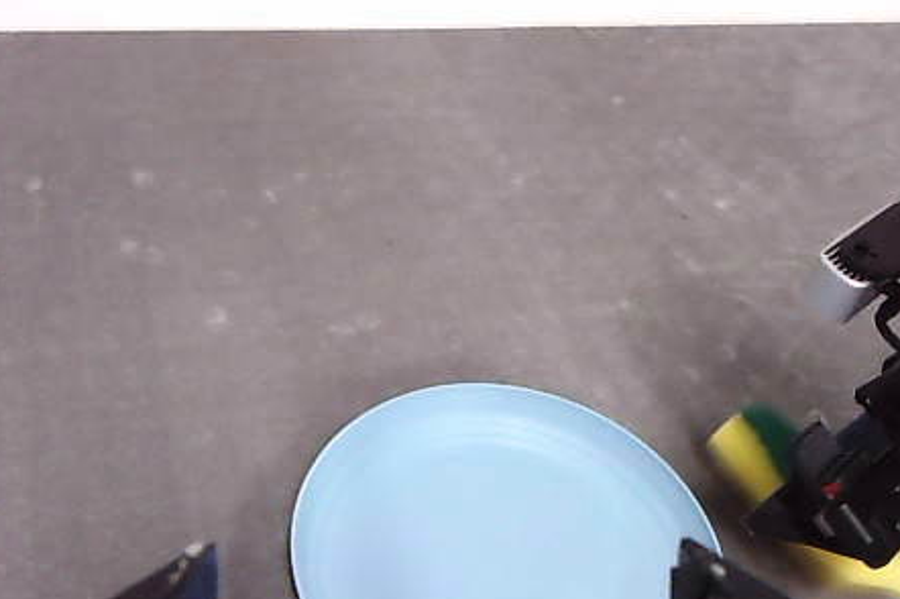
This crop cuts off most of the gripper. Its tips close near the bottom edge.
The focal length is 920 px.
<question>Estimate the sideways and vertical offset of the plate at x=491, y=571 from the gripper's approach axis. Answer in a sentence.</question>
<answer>Move 2.2 cm to the right and 16.2 cm down.</answer>
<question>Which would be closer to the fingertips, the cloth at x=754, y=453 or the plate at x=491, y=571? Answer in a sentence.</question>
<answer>The plate sits closer.</answer>
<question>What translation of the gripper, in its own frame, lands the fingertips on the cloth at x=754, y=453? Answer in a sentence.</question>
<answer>Using the gripper's own axes, the move from the fingertips to the cloth at x=754, y=453 is 15.6 cm to the right, 12.4 cm down and 31.2 cm forward.</answer>
